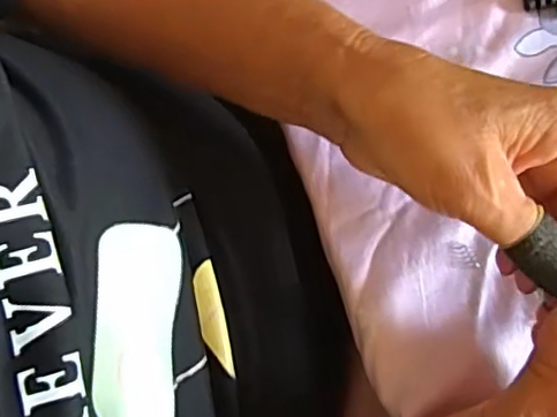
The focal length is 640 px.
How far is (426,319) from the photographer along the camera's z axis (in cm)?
31.7

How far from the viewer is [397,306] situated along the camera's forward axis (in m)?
0.32

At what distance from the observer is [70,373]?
0.21 metres

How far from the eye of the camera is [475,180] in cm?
22.5

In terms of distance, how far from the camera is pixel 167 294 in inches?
10.30

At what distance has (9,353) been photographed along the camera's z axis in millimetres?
206

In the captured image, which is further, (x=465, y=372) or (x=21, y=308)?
(x=465, y=372)

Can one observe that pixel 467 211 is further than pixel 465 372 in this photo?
No

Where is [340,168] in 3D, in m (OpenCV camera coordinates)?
(0.034, -0.021, 0.341)

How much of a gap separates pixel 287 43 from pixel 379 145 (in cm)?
5.8

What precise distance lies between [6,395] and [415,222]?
20.2 centimetres

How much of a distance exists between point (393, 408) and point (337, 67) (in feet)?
0.54

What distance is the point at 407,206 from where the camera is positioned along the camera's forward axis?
13.07 inches

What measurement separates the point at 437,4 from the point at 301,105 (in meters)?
0.14

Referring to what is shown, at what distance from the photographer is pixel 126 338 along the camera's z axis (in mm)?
244

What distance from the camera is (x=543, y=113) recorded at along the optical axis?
23.0 cm

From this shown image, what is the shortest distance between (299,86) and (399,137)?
0.171 feet

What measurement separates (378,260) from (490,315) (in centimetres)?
6.0

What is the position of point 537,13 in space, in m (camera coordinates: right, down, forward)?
(0.148, -0.111, 0.349)

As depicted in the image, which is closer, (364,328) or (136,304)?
(136,304)

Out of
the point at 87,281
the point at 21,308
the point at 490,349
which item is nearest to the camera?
the point at 21,308

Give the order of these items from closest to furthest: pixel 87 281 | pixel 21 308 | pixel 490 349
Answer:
1. pixel 21 308
2. pixel 87 281
3. pixel 490 349

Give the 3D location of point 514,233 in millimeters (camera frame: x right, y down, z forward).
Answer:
(87, 9, 231)
